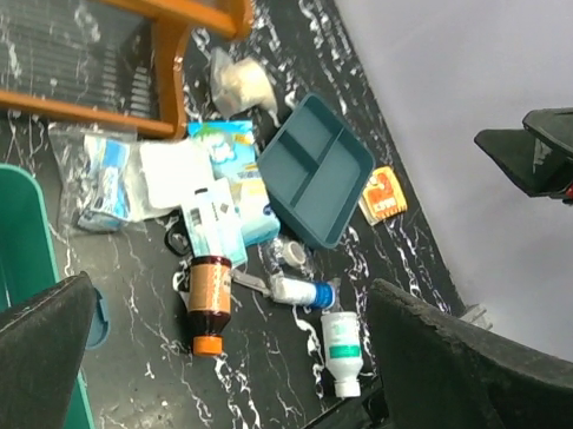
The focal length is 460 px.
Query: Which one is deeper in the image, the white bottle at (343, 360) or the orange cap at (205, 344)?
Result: The white bottle.
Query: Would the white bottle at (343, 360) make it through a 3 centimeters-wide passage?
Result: No.
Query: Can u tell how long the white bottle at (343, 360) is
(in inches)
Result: 3.8 inches.
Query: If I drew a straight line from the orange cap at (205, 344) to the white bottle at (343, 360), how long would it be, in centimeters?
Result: 19.0 centimeters.
